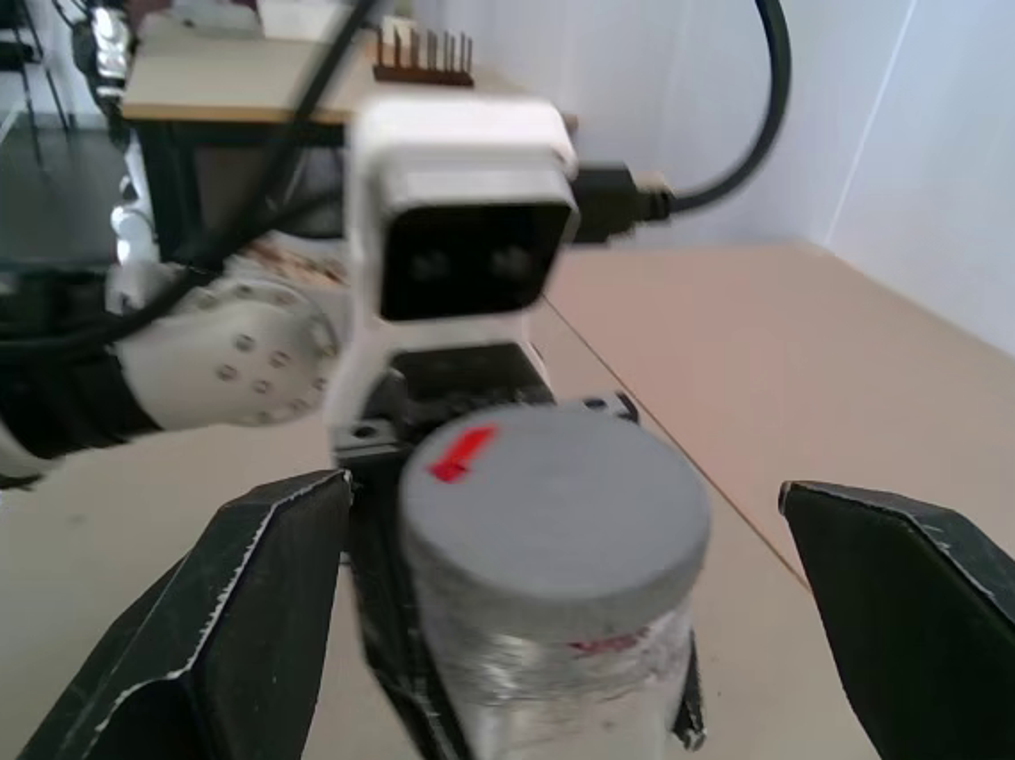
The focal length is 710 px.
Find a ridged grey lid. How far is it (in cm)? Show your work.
Pixel: (567, 533)
Opposite edges: (401, 524), (709, 524)
Span in pixels = 709 - 401 = 308 px
Physical span ≈ 4.5 cm
Depth = focal length * physical span / span in pixels = 710 * 4.5 / 308 = 10.4 cm
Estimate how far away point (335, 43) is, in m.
0.142
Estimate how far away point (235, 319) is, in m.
0.223
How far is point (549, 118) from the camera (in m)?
0.143
